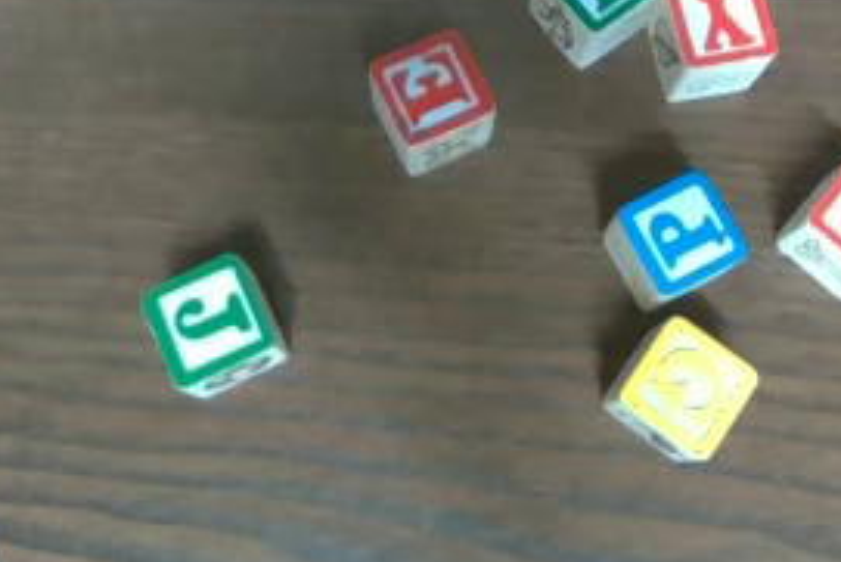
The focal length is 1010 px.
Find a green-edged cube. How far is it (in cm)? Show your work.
Position in the image: (206, 312)
Opposite edges: (189, 274), (240, 384)
Span in the image = √((240 − 189)² + (384 − 274)²) = 121 px
Actual span ≈ 3.5 cm
Distance from the camera = focal length × actual span ÷ span in the image = 1010 × 3.5 ÷ 121 = 29.2 cm
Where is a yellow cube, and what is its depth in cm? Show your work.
Position in the image: (684, 389)
Opposite edges: (634, 358), (731, 425)
Span in the image = √((731 − 634)² + (425 − 358)²) = 118 px
Actual span ≈ 3.3 cm
Distance from the camera = focal length × actual span ÷ span in the image = 1010 × 3.3 ÷ 118 = 28.2 cm
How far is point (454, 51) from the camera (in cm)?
30.7
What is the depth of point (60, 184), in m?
0.323
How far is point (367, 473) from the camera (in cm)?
30.3
